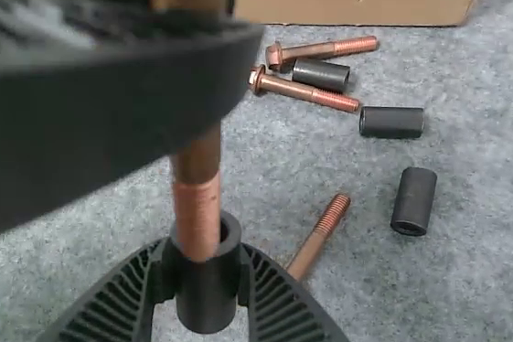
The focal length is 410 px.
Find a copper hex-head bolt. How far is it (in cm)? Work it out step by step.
Position in the image: (278, 56)
Opposite edges: (265, 56), (374, 50)
Size in the image = √((374 − 265)² + (56 − 50)²) = 109 px
True size ≈ 7.5 cm
Depth = focal length × true size / size in the image = 410 × 7.5 / 109 = 28.2 cm
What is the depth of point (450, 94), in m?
0.26
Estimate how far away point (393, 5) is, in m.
0.27
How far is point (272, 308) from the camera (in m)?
0.10
